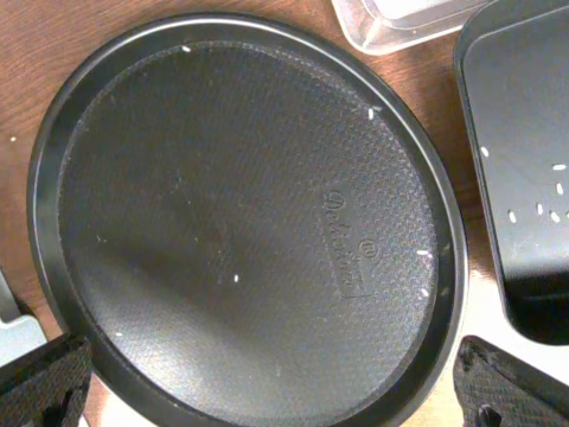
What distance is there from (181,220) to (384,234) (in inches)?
6.24

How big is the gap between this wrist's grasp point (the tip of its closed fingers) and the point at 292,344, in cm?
22.6

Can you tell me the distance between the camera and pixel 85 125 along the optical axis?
0.31 m

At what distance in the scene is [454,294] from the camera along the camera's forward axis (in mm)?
239

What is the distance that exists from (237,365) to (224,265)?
0.09 m

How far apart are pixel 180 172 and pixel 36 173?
142 millimetres

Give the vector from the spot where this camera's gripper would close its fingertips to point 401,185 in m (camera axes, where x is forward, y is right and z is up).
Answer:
(0.158, 0.080, 0.053)

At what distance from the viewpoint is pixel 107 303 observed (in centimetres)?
35.8

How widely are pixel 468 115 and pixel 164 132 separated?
211 millimetres

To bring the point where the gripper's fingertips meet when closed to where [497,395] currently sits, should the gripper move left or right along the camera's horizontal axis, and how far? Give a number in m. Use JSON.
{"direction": "right", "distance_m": 0.047}

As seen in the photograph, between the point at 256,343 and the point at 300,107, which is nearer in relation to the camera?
the point at 300,107

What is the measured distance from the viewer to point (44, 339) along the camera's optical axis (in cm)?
38.7

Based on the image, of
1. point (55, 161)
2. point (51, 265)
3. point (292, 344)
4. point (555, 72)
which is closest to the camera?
point (555, 72)

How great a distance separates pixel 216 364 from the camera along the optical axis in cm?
33.7

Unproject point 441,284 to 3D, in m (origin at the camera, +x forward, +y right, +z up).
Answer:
(0.250, 0.100, -0.045)

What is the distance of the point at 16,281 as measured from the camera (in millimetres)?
391

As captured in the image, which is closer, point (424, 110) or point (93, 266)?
point (424, 110)

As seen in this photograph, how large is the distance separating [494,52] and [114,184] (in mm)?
291

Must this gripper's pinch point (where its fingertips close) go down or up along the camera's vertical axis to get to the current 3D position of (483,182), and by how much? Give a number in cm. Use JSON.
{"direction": "up", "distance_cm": 5.2}

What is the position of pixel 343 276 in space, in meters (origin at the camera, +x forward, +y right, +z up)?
(0.282, 0.042, -0.046)

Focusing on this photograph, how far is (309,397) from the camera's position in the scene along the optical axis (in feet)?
1.04

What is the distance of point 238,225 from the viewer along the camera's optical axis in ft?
0.97

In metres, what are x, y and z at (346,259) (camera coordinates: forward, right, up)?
(0.277, 0.044, -0.033)

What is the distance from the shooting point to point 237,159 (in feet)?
0.93

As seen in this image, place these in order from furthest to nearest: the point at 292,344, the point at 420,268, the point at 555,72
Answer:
1. the point at 292,344
2. the point at 420,268
3. the point at 555,72

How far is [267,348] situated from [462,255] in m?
0.17

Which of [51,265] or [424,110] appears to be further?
[51,265]
